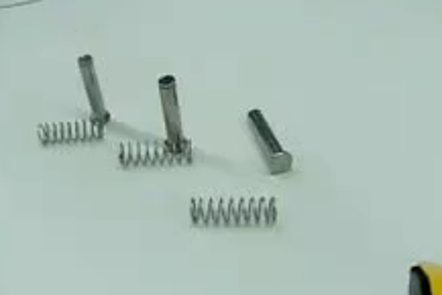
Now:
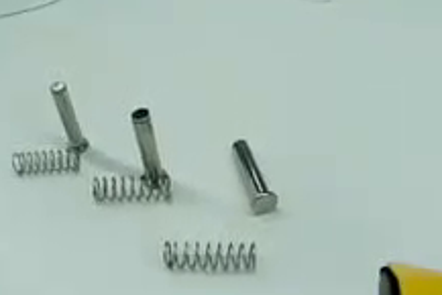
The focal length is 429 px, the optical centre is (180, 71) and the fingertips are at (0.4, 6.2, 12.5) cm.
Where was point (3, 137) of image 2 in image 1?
[26, 111]
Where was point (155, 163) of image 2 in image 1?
[178, 129]
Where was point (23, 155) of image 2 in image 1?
[47, 126]
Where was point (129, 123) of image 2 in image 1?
[156, 89]
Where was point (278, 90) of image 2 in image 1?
[286, 69]
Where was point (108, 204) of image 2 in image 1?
[133, 168]
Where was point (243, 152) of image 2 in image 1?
[257, 120]
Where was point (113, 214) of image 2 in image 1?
[137, 177]
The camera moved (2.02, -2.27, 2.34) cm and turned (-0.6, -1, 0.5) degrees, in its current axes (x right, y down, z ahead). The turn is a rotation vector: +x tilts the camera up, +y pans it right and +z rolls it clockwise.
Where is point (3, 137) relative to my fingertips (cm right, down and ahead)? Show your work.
In image 1: (26, 111)
Lens distortion: too large to triangulate
Depth by eye ≈ 34.2 cm
Right of the camera ≈ -15.2 cm
Down from the camera ≈ 5.6 cm
From the fingertips = (right, down, depth) − fingertips = (-15.2, 5.6, 34.2) − (0.4, 6.2, 12.5) = (-15.6, -0.6, 21.7) cm
Would the fingertips close on that exact spot? no
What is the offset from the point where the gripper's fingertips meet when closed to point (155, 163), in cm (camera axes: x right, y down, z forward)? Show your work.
In image 1: (178, 129)
Lens distortion: small
Corrected for the turn = (178, 129) rotated by (0.6, 1, -0.5) degrees = (186, 124)
Parallax in y = 124 − 163 = -39 px
Pixels from centre = 124 − 71 = 53 px
Depth = (focal length × move down − pixels from centre × move ahead) / parallax = (429 × (-2.27) − 53 × 2.34) / (-39) = (-973.83 − 124.02) / (-39) = -1097.85 / (-39) = 28.1 cm
Right of the camera ≈ -1.6 cm
Down from the camera ≈ 6.2 cm
From the fingertips = (right, down, depth) − fingertips = (-1.6, 6.2, 28.1) − (0.4, 6.2, 12.5) = (-2.0, 0.0, 15.6) cm
Would the fingertips close on that exact spot? no
